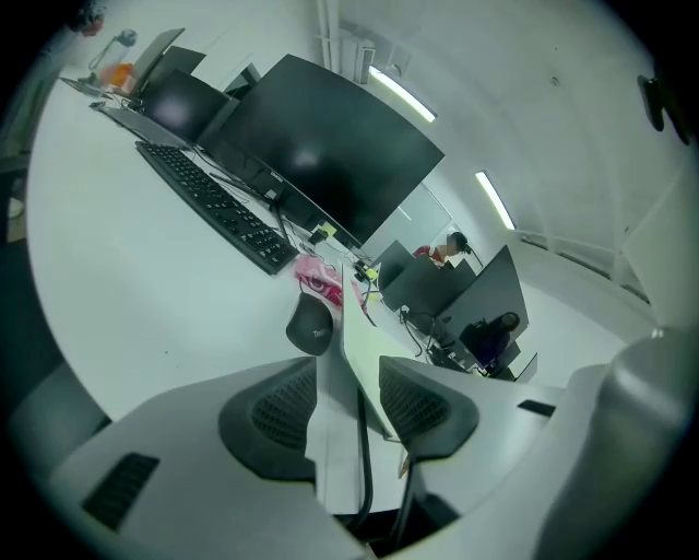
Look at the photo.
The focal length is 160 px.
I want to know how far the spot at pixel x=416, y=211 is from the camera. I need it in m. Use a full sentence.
The camera is separated from the spot at pixel x=416, y=211 by 3.11 meters.
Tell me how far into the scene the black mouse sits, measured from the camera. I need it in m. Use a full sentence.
The z-distance from the camera to the black mouse is 0.18 meters.
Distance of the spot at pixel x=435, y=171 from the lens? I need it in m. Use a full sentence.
Along the camera's viewing axis, the spot at pixel x=435, y=171 is 2.85 meters out.
